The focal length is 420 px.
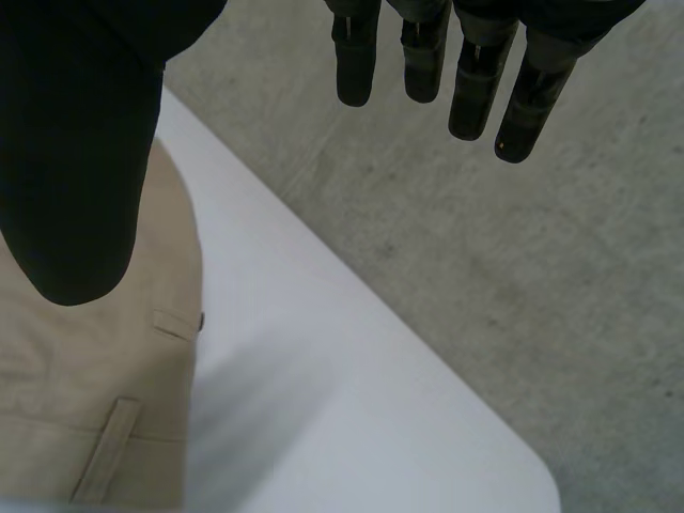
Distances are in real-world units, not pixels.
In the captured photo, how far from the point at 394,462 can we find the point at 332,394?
0.314 feet

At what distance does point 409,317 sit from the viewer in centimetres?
72.2

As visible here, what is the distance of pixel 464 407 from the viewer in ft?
2.097

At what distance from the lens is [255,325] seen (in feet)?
1.519

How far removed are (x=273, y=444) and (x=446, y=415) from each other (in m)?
0.319

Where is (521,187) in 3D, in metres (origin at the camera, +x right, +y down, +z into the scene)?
(0.269, -0.096, 0.618)

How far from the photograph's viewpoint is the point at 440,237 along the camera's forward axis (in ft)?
2.221

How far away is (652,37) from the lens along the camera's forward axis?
528mm

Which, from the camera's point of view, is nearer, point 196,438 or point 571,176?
point 196,438

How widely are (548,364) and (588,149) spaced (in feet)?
1.068

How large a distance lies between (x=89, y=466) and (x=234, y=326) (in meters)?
0.200

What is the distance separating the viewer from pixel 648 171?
1.819 ft

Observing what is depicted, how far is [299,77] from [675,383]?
0.738 meters

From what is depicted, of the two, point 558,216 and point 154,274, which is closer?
point 154,274

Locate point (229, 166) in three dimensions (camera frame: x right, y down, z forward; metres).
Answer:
(-0.191, -0.153, 0.740)

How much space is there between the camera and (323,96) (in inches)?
27.93

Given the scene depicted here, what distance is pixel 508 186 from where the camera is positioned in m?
0.625

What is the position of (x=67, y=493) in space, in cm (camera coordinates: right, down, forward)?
(-15.1, 13.4, 23.3)

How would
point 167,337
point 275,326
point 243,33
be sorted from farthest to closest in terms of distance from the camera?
point 243,33, point 275,326, point 167,337

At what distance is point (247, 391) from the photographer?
1.252 feet

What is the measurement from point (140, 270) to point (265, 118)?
18.23 inches

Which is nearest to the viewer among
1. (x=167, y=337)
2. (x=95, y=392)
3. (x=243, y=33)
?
(x=95, y=392)
